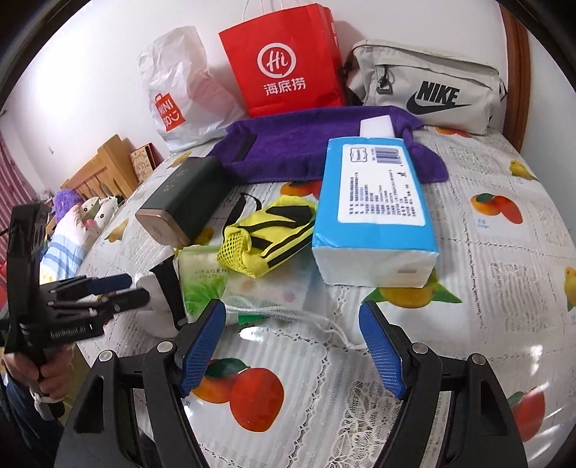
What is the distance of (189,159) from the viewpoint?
296mm

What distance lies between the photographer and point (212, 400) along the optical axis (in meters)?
0.139

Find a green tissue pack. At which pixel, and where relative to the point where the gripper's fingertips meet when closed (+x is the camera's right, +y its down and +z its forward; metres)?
(202,277), offset (-0.076, -0.010, 0.041)

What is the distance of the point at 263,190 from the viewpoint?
0.298 metres

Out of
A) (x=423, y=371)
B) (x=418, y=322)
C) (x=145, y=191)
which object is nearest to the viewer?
(x=423, y=371)

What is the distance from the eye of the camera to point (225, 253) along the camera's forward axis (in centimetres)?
17.2

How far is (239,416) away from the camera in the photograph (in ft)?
0.421

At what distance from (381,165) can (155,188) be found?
18.19 inches

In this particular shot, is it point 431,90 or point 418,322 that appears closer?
point 418,322

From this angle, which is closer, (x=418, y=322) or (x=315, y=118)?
(x=418, y=322)

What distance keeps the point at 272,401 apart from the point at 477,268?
8.33 inches

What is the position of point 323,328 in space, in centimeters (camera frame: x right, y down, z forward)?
(2.4, 6.5, 16.3)

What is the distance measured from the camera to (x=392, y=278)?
158 millimetres

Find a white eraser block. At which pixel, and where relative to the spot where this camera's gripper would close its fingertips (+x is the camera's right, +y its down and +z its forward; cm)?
(378, 126), offset (12.2, -20.7, 14.1)

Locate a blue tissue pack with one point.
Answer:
(374, 209)

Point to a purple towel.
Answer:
(306, 140)

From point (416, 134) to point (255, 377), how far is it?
438mm

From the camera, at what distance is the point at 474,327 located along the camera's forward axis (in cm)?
12.5

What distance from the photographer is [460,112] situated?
283 mm

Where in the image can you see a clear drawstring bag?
(274,295)

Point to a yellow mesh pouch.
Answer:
(266,234)

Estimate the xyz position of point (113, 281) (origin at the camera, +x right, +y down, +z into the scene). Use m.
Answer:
(-0.206, 0.042, 0.190)

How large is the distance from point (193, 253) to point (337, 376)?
0.505ft
